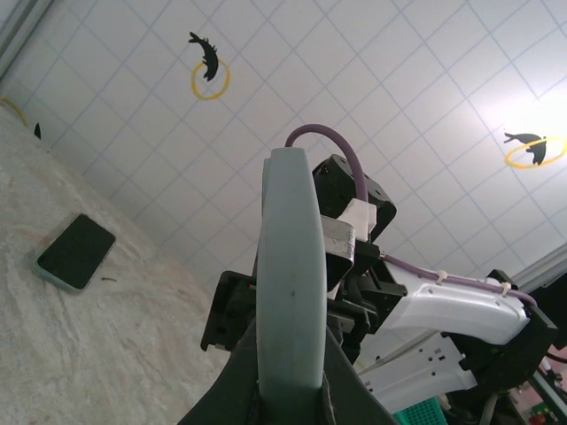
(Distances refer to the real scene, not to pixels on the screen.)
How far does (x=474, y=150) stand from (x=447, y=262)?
0.807 feet

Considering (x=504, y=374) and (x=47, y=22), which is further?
(x=47, y=22)

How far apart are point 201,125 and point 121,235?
10.05 inches

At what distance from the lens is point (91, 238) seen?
0.551 metres

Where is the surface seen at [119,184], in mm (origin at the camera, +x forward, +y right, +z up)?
(725, -343, 62)

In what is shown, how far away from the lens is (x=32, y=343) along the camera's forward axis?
0.394 metres

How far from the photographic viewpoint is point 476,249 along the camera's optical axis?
746 mm

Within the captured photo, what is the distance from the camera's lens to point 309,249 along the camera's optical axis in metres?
0.067

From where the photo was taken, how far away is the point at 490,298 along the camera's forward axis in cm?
38.6

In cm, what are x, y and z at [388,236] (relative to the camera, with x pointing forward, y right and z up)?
(74.5, 22.7, -4.8)

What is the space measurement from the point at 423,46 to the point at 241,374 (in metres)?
0.687

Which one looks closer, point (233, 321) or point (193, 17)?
point (233, 321)

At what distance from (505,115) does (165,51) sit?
643mm

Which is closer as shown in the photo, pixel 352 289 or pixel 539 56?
pixel 352 289

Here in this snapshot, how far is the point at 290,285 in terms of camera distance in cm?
6.3

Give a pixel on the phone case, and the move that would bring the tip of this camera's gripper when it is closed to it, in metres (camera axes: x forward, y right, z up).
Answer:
(55,281), offset (0.363, -0.304, -0.056)

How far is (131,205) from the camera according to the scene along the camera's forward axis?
740 millimetres

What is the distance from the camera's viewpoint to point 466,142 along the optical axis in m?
0.667
